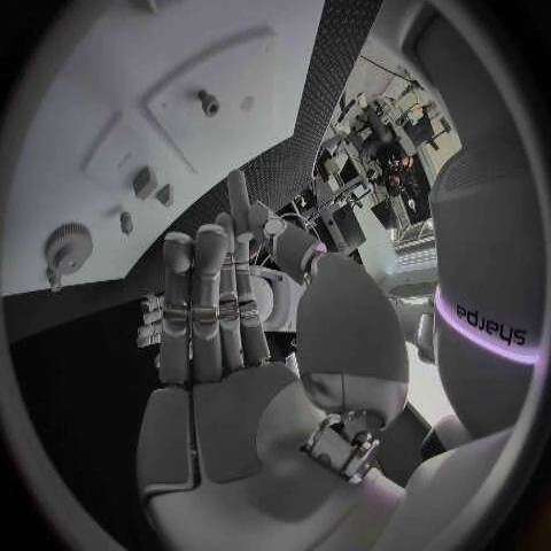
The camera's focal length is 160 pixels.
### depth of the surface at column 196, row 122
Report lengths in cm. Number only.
10.9

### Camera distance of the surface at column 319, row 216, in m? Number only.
1.158

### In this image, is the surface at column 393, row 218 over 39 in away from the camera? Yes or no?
Yes

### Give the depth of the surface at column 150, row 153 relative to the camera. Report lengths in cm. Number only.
10.2

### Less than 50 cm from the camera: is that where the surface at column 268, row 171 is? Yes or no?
Yes

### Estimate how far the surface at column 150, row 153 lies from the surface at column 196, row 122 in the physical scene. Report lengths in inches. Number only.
2.0

